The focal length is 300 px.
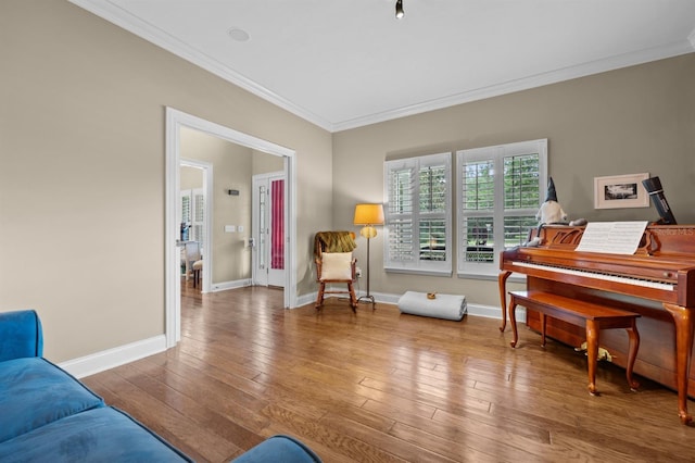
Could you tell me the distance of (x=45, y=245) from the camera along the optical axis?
2062mm

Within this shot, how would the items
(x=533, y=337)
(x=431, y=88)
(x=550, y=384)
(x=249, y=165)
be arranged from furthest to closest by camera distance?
(x=249, y=165) > (x=431, y=88) > (x=533, y=337) > (x=550, y=384)

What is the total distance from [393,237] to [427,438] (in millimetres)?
3038

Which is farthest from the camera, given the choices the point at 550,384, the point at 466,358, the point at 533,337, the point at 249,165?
the point at 249,165

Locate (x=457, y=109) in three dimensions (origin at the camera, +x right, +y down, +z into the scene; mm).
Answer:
(1448, -1605, 3910)

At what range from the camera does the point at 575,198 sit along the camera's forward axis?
3232 mm

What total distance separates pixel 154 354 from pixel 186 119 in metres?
2.17

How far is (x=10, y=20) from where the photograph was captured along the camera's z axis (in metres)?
1.93

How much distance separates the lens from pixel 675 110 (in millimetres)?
2826

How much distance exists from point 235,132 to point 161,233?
1364 millimetres

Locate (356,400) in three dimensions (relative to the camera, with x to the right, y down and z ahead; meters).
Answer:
(0.06, 1.06, 1.88)

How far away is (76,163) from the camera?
2.20 metres

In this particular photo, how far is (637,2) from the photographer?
7.55ft

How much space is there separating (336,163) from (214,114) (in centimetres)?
219

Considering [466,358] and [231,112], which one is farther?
[231,112]

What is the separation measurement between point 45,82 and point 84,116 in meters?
0.27

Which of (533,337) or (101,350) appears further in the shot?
(533,337)

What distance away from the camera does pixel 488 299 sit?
145 inches

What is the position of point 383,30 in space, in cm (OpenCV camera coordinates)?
(32, -177, 263)

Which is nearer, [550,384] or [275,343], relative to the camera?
[550,384]

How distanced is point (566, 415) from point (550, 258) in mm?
1276

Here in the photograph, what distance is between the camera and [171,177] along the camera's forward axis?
2.75 meters

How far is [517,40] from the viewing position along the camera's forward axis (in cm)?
276
